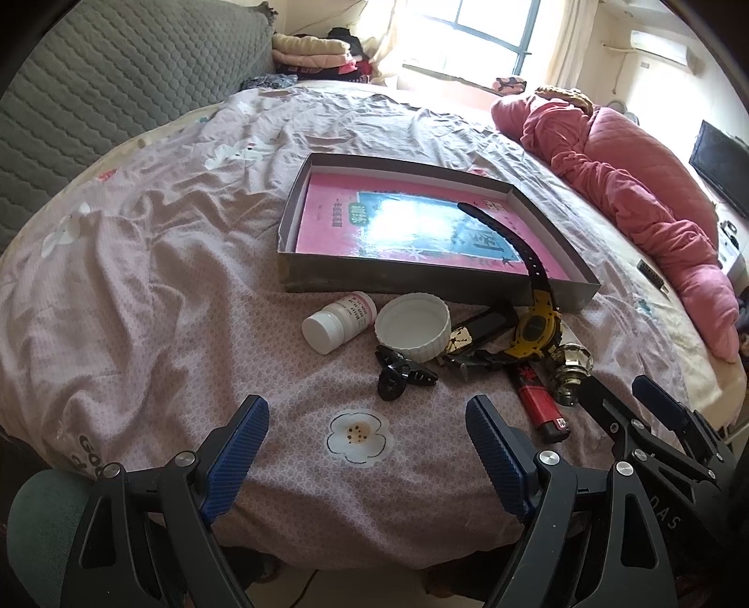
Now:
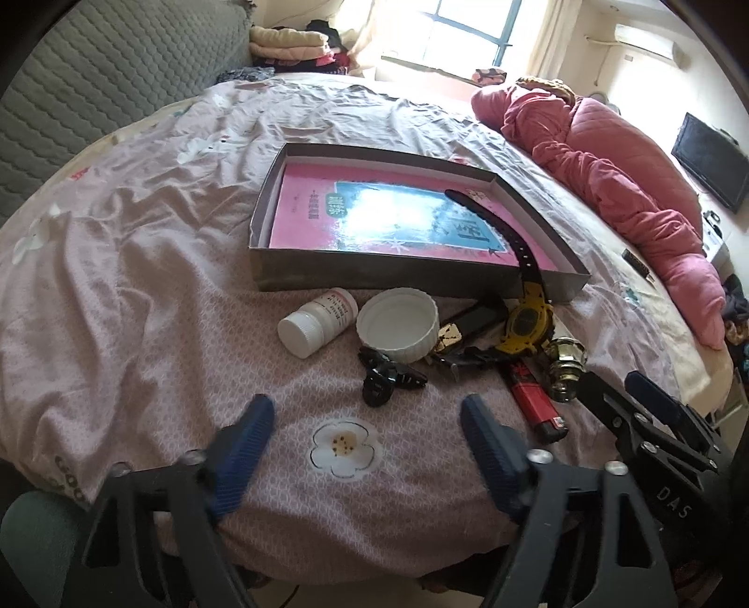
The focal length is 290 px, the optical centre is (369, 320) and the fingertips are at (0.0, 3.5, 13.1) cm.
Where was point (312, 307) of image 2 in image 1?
[334, 308]
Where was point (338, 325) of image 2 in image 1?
[357, 325]
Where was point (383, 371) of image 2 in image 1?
[397, 368]
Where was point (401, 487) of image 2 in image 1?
[409, 475]
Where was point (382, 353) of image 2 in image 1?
[397, 352]
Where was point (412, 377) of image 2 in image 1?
[424, 375]
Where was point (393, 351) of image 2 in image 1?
[407, 350]
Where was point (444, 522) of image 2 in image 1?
[447, 512]
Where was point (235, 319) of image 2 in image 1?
[263, 316]
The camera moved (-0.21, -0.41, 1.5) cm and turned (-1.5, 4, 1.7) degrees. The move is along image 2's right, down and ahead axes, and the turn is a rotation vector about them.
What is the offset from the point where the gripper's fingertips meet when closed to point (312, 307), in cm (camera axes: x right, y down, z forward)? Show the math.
In image 1: (334, 308)
Lens distortion: small
Corrected for the turn = (334, 308) rotated by (1.5, -4, -1.7) degrees = (313, 302)
Parallax in y = 302 - 307 = -5 px, too small to triangulate
Depth by eye ≈ 16.2 cm
Right of the camera = (x - centre x) * depth / focal length = (312 - 369) * 16.2 / 290 = -3.2 cm
Down from the camera = (y - centre y) * depth / focal length = (307 - 320) * 16.2 / 290 = -0.7 cm
From the fingertips = (right, down, depth) - fingertips = (-3.2, -0.7, 16.2) - (0.0, 3.5, 13.1) = (-3.2, -4.2, 3.1) cm
Would the fingertips close on that exact spot? no
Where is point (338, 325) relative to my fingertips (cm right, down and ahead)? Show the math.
In image 1: (357, 325)
Lens distortion: small
Corrected for the turn = (357, 325) rotated by (1.5, -4, -1.7) degrees = (337, 318)
Parallax in y = 318 - 325 = -7 px, too small to triangulate
Depth by eye ≈ 16.8 cm
Right of the camera = (x - centre x) * depth / focal length = (338 - 369) * 16.8 / 290 = -1.8 cm
Down from the camera = (y - centre y) * depth / focal length = (325 - 320) * 16.8 / 290 = 0.3 cm
From the fingertips = (right, down, depth) - fingertips = (-1.8, 0.3, 16.8) - (0.0, 3.5, 13.1) = (-1.8, -3.2, 3.7) cm
Would the fingertips close on that exact spot? no
